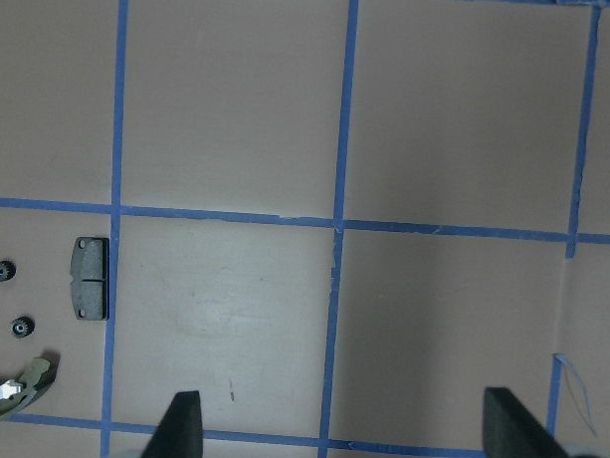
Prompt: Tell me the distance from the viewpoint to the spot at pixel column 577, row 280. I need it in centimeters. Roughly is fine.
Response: The spot at pixel column 577, row 280 sits about 48 cm away.

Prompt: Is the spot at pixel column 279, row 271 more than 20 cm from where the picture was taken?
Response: Yes

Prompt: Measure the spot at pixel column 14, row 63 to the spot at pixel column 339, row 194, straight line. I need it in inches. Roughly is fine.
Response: About 15 in, straight-line.

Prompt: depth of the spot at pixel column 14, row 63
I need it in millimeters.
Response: The spot at pixel column 14, row 63 sits about 489 mm away.

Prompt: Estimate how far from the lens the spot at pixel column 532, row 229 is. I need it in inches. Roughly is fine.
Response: Around 19 in.

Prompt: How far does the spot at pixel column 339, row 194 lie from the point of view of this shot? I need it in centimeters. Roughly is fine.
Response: Maybe 49 cm.

